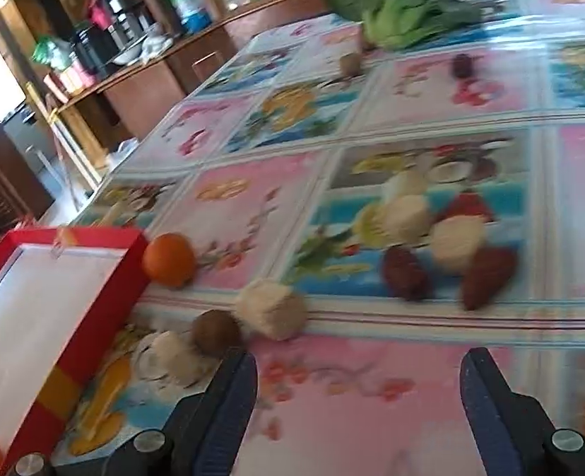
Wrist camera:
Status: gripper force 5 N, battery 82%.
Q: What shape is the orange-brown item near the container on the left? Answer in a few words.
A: Roughly round
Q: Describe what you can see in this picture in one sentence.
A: Small brown, beige and dark red pieces are scattered on a colourful patterned cloth, with a red-edged white container at the left and dark gripper fingers at the bottom.
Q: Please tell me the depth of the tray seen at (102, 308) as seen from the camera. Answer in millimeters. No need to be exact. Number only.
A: 255
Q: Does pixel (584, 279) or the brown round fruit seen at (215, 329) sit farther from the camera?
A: brown round fruit seen at (215, 329)
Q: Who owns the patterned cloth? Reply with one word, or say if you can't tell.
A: Unknown
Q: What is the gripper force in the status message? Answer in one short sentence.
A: The gripper force is 5 N.
